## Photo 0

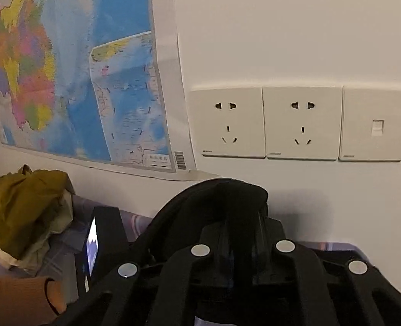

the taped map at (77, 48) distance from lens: 316 mm
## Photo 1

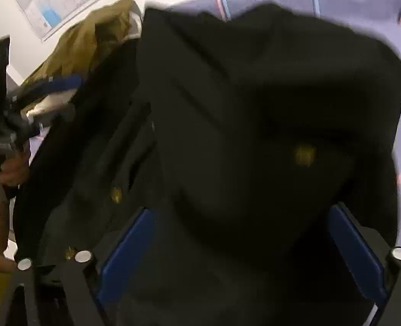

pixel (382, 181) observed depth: 123 mm
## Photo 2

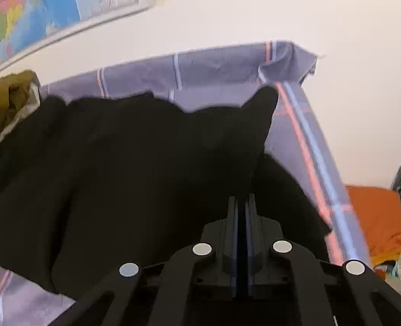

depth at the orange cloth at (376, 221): 517 mm
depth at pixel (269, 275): 70 mm
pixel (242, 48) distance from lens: 332 mm
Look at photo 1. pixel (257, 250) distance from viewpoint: 140 mm
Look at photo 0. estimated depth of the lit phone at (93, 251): 198 mm
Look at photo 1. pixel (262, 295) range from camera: 128 mm
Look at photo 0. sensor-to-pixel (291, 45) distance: 192 mm
